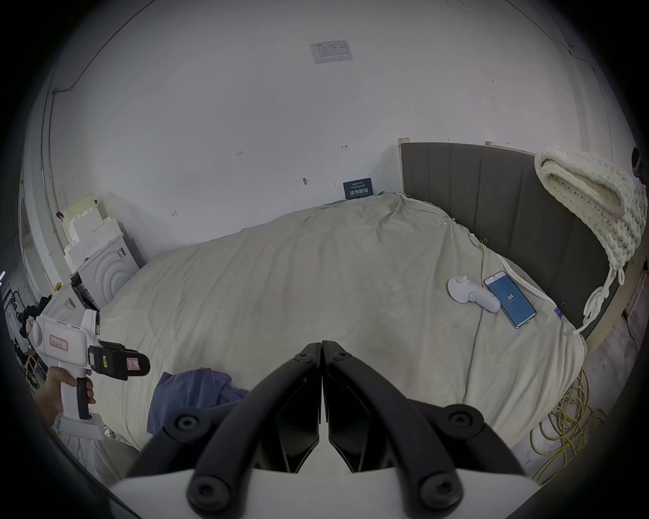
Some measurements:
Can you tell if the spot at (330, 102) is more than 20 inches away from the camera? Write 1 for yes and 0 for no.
1
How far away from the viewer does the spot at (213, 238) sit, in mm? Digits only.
1223
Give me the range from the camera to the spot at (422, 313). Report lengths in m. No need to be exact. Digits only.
0.36
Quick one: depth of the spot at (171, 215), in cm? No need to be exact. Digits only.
110
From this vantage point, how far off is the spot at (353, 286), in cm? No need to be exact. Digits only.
48
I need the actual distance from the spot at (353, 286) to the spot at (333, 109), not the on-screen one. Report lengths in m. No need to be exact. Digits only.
1.01
